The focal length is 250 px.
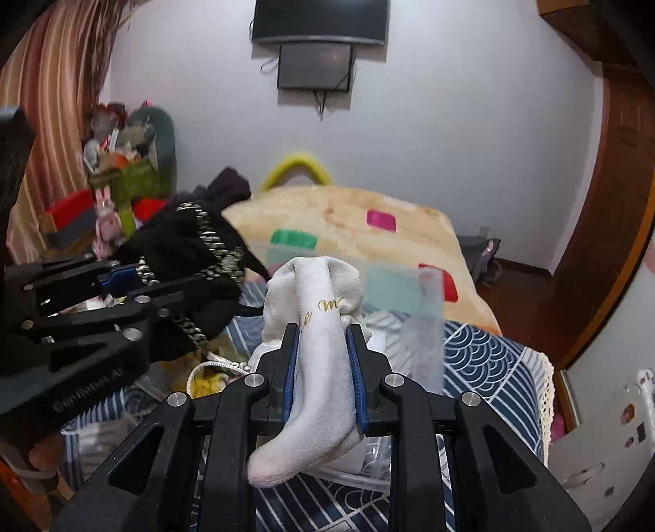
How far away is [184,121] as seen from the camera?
128.7 centimetres

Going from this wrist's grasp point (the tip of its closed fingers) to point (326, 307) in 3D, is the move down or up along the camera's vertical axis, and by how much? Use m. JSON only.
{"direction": "up", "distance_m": 0.023}

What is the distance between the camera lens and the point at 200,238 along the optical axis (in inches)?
5.31

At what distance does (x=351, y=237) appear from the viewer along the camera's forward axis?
591 millimetres

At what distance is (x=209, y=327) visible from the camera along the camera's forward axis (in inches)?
5.30

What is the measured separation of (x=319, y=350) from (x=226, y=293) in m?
0.085

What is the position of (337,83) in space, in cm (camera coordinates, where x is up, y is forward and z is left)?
(98.3, 104.9, -8.7)

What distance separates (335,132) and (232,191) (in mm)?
832

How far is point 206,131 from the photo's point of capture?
4.355 ft

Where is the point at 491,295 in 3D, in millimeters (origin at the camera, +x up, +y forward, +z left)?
(-151, 1353, -1097)

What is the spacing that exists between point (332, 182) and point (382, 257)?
104.2 centimetres

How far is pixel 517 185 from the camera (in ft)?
4.054

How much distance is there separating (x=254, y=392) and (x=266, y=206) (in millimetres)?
605

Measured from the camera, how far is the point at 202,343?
13.2cm

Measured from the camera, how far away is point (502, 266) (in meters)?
1.595

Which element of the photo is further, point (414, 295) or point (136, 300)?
point (414, 295)

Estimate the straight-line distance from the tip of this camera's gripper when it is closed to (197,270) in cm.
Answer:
8.2

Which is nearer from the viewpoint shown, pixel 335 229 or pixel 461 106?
pixel 335 229

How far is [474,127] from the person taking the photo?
1103 mm

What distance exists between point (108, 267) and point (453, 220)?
5.690 ft

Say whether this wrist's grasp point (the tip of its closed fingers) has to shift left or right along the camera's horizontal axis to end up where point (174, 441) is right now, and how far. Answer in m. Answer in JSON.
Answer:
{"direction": "left", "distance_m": 0.038}

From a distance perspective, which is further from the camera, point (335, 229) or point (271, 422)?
point (335, 229)

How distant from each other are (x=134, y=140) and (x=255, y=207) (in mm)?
1360

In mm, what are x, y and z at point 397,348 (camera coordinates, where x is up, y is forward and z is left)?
(-70, 216, -69)

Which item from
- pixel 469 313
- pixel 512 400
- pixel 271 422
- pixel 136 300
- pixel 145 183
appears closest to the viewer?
pixel 271 422

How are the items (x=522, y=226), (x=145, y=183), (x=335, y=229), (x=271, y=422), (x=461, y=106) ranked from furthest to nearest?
(x=522, y=226), (x=145, y=183), (x=461, y=106), (x=335, y=229), (x=271, y=422)

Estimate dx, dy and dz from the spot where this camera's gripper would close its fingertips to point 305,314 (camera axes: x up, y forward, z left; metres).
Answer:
(0.020, -0.030, 0.007)
